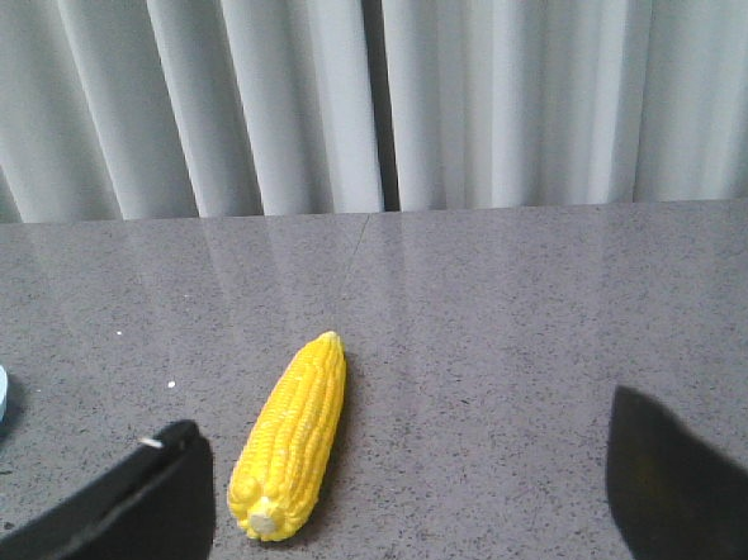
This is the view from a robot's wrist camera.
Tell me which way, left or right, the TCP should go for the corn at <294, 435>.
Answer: The answer is left.
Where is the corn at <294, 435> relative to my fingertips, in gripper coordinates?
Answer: Shift 2.6 in left, 5.4 in down and 8.4 in forward.
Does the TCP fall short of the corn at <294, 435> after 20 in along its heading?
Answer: no
